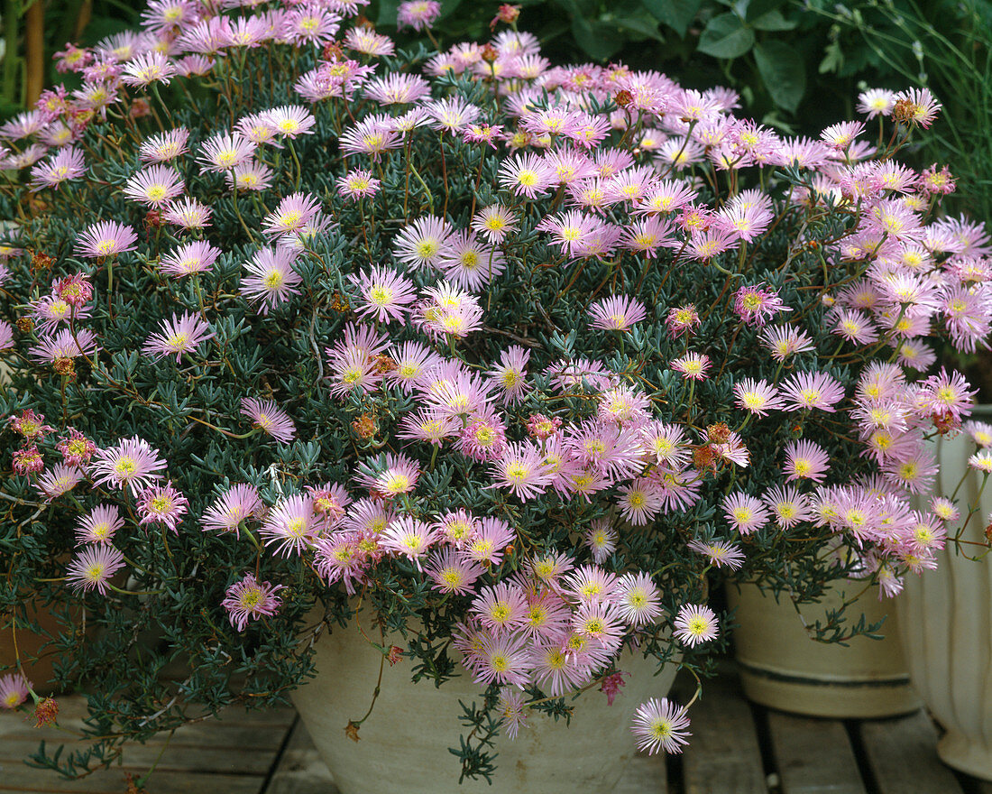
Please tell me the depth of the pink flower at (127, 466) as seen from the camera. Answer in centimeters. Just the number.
77.4
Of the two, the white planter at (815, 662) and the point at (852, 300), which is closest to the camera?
point at (852, 300)
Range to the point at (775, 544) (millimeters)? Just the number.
827
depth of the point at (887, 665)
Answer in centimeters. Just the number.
114.6
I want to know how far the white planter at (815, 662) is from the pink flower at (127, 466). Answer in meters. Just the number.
0.622
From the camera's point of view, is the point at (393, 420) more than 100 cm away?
No
